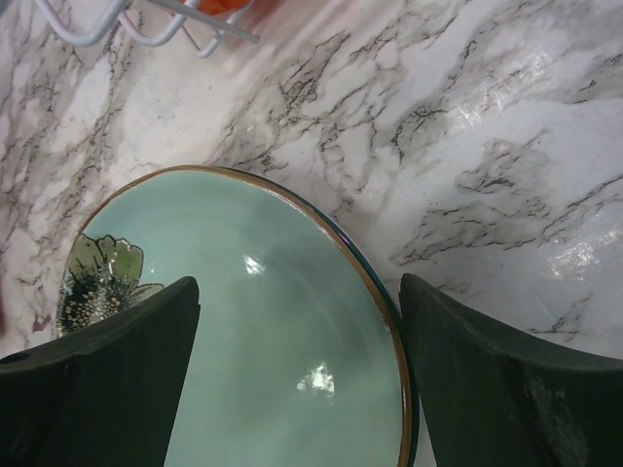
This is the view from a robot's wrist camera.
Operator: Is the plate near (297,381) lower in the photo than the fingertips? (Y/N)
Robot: Y
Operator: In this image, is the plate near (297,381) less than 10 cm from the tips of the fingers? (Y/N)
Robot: Y
